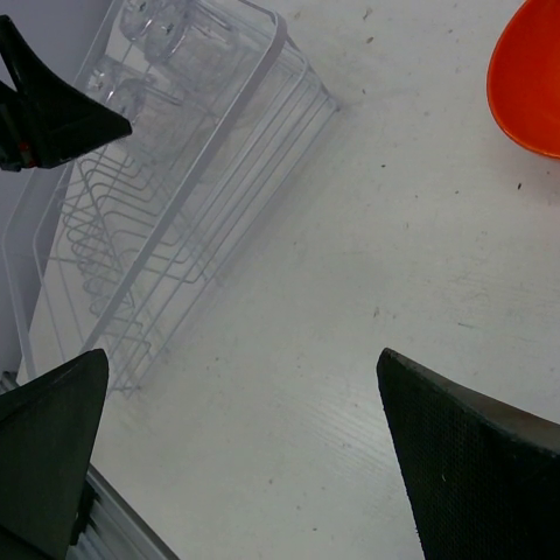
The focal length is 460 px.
(1) Which way, and how far, should the hand shift sideways to be centered on the small orange bowl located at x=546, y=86?
[A] 6 inches right
[B] 6 inches left
Solution: A
